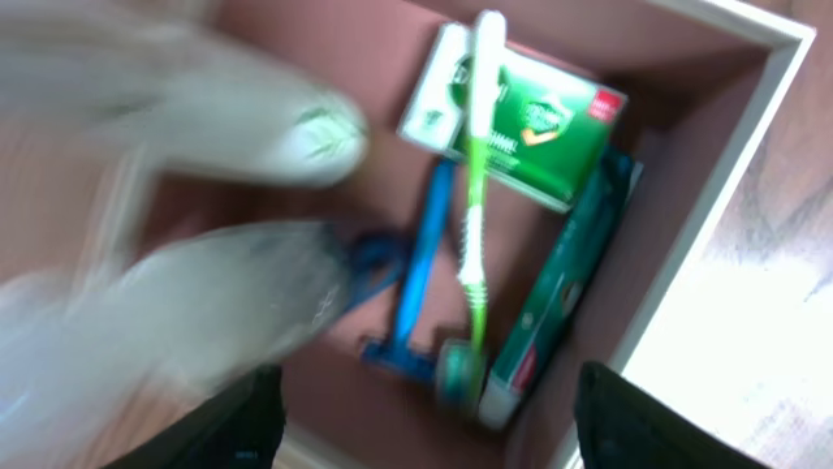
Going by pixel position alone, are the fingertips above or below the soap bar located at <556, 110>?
Below
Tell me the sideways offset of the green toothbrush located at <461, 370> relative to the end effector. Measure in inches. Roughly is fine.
1 inch to the right
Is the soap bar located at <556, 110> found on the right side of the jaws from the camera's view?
Yes
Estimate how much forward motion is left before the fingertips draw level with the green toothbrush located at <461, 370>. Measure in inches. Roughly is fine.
About 4 inches
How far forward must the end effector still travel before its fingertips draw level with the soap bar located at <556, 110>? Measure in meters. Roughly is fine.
About 0.12 meters
